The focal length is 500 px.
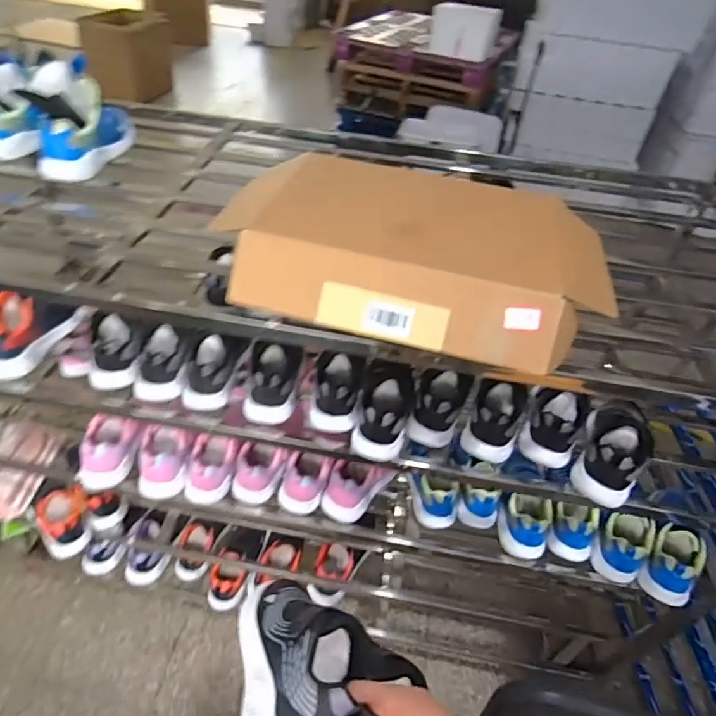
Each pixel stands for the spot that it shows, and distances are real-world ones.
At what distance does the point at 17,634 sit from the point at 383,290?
1.273 metres

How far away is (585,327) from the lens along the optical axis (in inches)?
49.96

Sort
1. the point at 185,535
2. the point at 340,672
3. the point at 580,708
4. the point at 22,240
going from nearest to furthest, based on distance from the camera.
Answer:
the point at 340,672 → the point at 580,708 → the point at 22,240 → the point at 185,535

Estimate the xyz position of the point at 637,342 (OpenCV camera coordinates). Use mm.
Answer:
(633, -39, 1179)

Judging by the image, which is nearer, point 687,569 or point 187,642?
point 687,569

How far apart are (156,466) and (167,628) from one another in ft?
2.076

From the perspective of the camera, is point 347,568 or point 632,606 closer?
point 347,568

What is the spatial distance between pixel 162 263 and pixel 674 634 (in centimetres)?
138.9

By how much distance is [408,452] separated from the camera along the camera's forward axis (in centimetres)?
74.0

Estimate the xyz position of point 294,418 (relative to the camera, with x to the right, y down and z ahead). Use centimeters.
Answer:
(-10.6, 9.9, 83.4)

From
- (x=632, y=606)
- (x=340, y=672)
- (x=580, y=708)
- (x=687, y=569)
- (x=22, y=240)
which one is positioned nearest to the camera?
(x=340, y=672)

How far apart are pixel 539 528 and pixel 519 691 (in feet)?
0.737

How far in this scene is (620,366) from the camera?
1.241 meters

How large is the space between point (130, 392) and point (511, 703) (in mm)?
684

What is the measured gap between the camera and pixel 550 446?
724mm

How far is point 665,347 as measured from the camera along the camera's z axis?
3.652 feet

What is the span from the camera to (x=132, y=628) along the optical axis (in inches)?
48.68

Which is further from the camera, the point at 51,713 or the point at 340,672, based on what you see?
the point at 51,713

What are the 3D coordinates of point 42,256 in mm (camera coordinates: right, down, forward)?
(-725, -235, 1111)

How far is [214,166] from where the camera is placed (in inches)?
36.03

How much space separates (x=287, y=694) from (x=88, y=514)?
0.800 meters

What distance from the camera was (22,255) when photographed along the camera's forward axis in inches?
42.77
